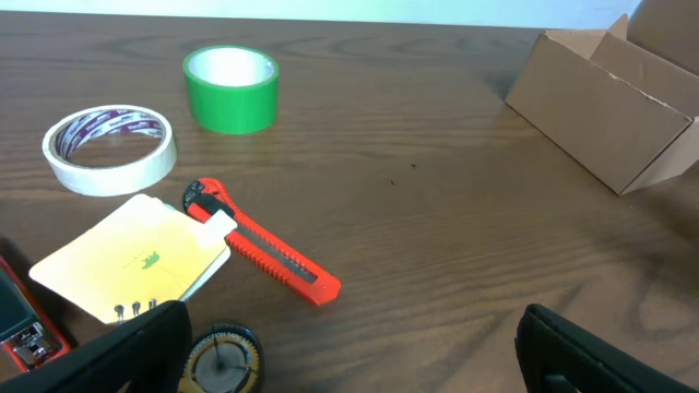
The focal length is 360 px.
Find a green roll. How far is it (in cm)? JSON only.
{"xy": [232, 72], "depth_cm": 38.4}
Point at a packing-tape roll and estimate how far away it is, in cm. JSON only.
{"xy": [110, 119], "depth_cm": 32.5}
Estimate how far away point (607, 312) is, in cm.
29.7
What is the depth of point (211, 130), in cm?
38.7
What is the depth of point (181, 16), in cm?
57.8
